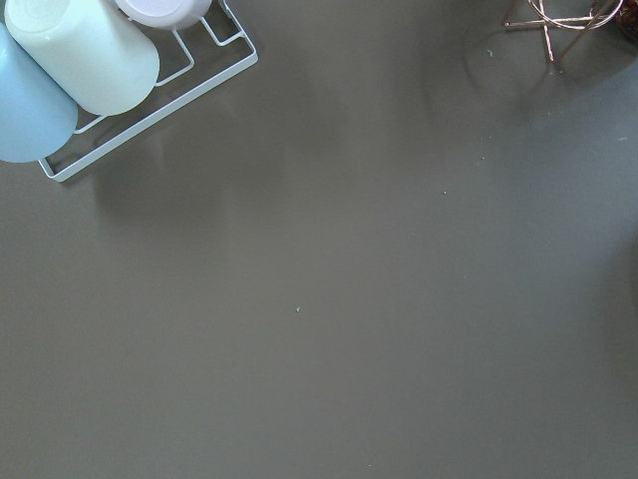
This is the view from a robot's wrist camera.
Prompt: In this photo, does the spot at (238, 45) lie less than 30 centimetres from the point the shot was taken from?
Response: no

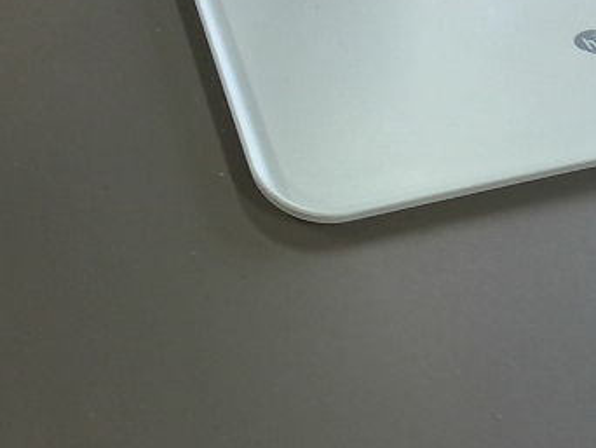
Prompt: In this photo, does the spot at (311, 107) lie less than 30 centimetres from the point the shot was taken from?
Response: no

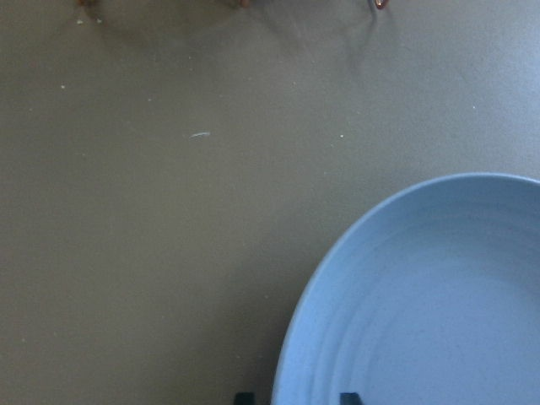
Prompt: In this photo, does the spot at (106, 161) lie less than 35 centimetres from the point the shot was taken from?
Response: yes

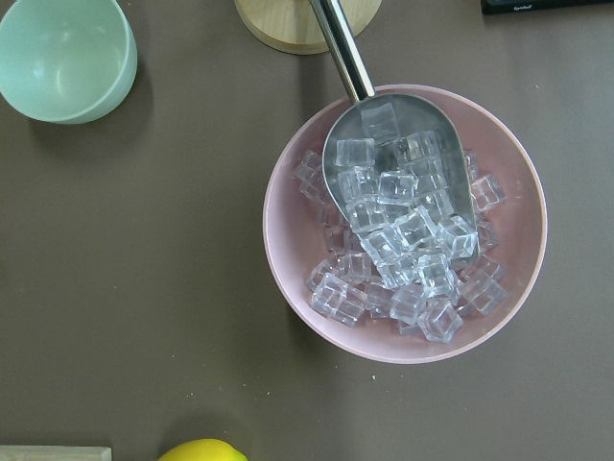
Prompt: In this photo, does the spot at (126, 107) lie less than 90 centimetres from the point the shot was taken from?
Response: yes

